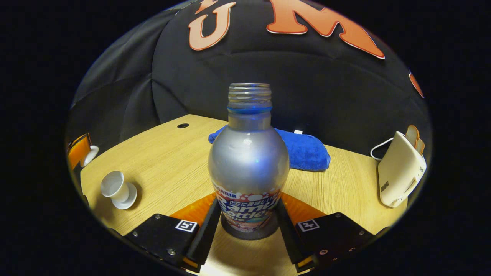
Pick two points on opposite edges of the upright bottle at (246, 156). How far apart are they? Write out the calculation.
Real span ≈ 5.6 cm
Edges: (208, 168), (286, 145)
Apparent span = √((286 − 208)² + (168 − 145)²) = 81 px
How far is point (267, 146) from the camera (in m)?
0.07
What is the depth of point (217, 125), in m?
0.41
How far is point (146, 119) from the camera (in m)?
0.49
